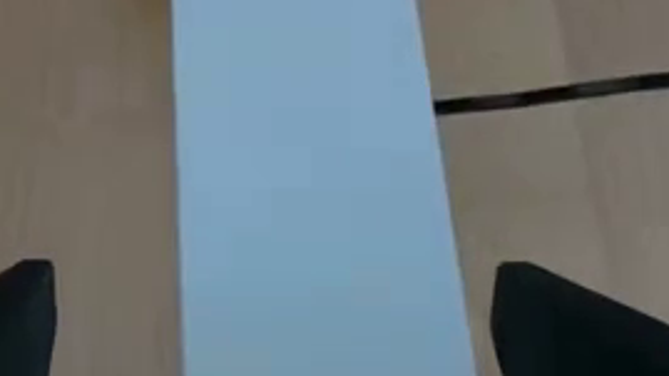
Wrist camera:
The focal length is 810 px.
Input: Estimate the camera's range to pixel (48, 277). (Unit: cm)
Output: 9.8
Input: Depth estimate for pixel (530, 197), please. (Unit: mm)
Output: 216
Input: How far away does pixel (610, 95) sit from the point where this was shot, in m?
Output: 0.228
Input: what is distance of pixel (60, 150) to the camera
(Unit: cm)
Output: 20.8
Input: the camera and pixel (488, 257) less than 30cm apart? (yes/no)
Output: yes
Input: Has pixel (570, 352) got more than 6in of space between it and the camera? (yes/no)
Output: no
